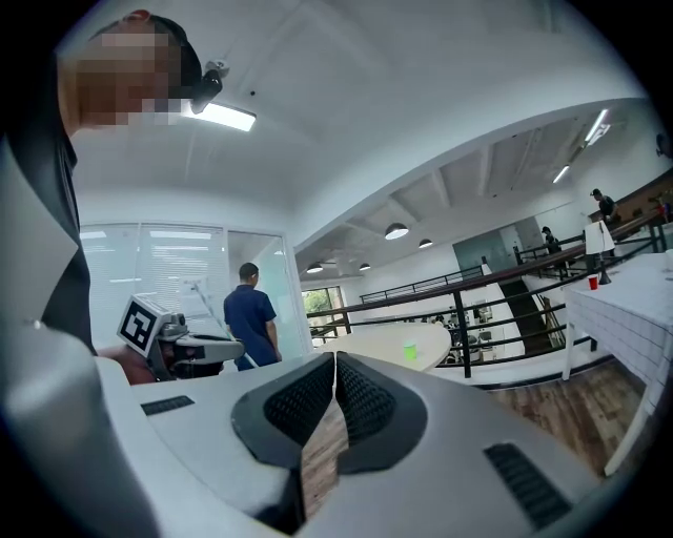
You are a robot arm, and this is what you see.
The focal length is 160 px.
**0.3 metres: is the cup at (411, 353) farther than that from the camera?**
yes

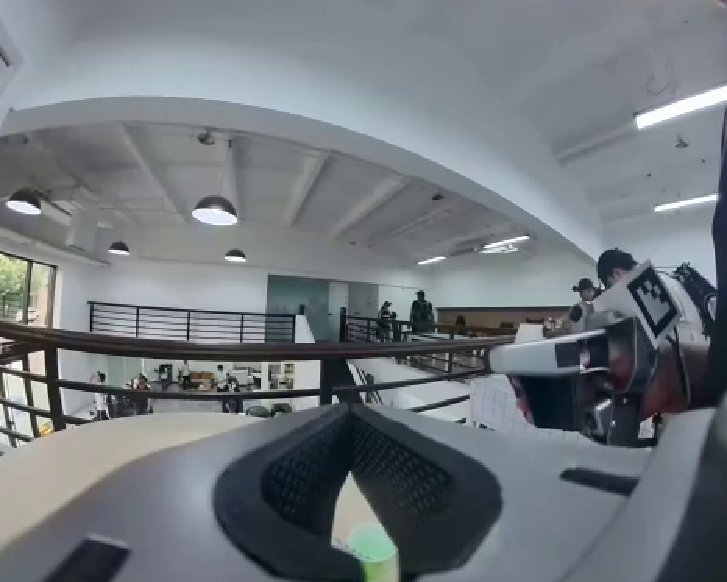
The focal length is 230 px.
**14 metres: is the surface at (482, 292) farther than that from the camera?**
no

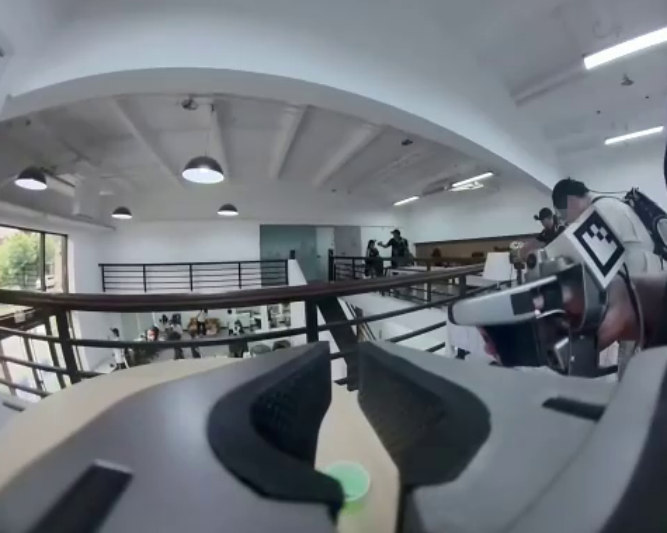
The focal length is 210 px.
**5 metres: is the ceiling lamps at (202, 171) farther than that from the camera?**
no

